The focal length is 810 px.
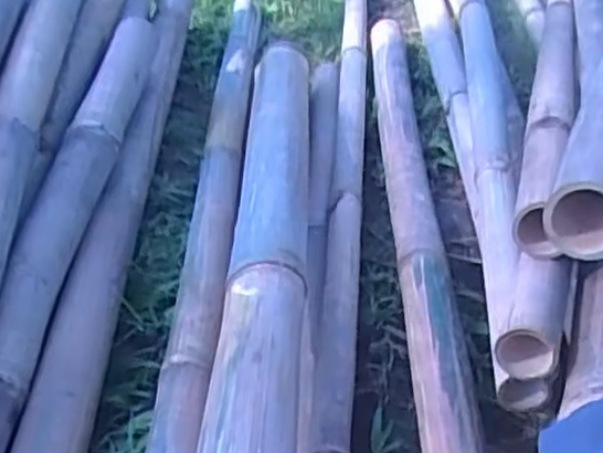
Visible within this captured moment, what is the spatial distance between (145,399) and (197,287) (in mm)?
158

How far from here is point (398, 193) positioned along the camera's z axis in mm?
1157

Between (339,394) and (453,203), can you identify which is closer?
(339,394)

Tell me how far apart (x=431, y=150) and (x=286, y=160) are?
1.039ft

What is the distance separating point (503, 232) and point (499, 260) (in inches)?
1.68

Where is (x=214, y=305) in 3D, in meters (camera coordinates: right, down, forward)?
(-0.105, 0.099, 1.009)

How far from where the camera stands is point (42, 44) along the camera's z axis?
1.193m

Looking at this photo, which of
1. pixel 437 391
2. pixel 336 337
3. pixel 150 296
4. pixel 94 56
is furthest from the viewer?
pixel 94 56

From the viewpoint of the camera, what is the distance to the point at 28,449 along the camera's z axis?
0.847 meters

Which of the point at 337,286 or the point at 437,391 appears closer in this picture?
the point at 437,391

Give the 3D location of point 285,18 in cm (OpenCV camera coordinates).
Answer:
(-3.1, -48.6, 199.6)

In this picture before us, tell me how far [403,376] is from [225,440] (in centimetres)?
40.1

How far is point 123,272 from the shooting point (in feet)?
3.590

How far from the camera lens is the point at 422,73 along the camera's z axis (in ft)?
4.978

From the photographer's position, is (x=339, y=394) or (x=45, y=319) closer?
(x=339, y=394)

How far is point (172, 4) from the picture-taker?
1661 millimetres

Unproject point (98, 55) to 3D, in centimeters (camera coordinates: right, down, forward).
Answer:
(-29.6, -24.8, 127.2)

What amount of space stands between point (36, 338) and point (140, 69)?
55.5 centimetres

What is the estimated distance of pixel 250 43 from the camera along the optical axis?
1.731 metres

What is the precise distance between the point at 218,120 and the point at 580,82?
593 millimetres

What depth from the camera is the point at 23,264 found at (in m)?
0.978

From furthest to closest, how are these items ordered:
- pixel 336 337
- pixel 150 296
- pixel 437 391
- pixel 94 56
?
pixel 94 56 > pixel 150 296 > pixel 336 337 > pixel 437 391

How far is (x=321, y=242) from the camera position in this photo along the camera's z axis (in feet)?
3.761
